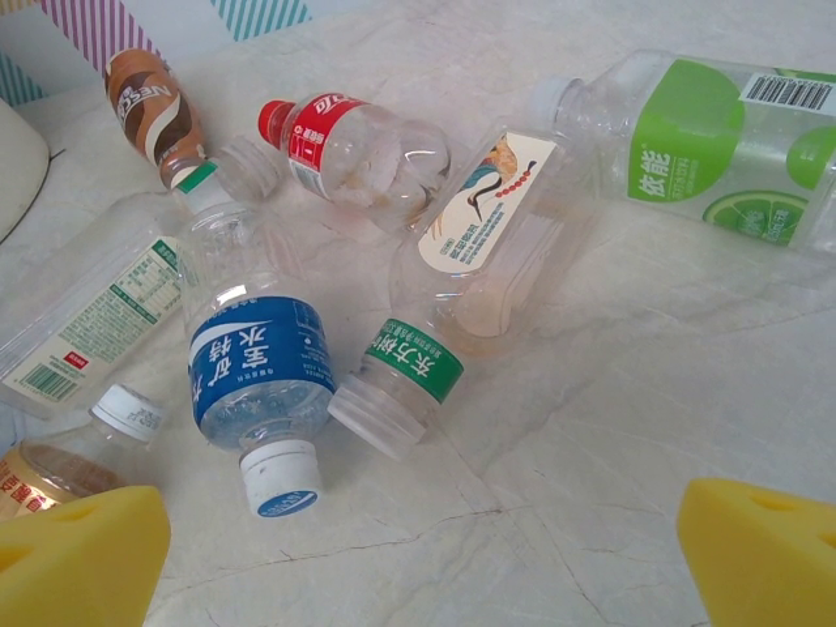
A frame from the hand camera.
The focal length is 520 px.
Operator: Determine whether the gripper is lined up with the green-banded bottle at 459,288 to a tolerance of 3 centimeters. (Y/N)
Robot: Y.
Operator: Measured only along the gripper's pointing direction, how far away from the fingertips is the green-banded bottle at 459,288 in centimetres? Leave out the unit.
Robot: 12
